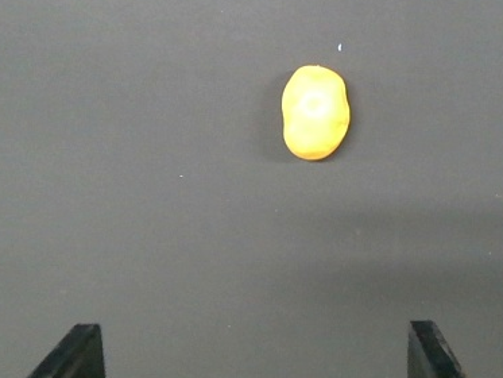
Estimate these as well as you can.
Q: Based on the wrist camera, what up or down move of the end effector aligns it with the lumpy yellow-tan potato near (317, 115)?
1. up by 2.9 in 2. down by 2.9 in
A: 1
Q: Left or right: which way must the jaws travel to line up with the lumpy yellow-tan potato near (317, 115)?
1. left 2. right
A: 2
